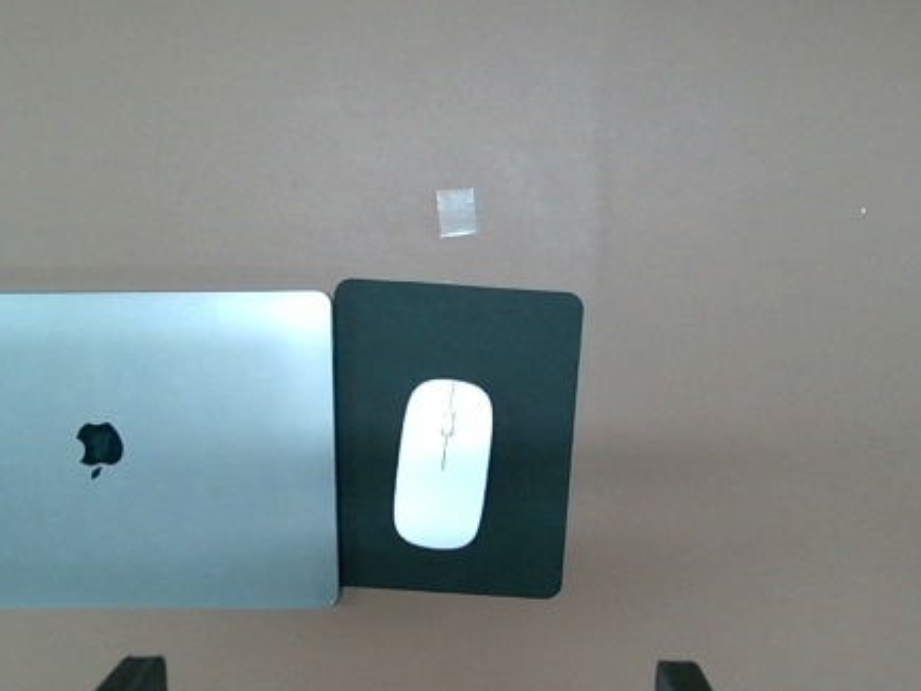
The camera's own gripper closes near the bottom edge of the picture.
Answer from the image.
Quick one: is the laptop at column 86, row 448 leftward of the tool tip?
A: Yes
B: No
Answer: A
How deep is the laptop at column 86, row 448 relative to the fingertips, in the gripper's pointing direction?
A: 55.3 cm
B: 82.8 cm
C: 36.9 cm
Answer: C
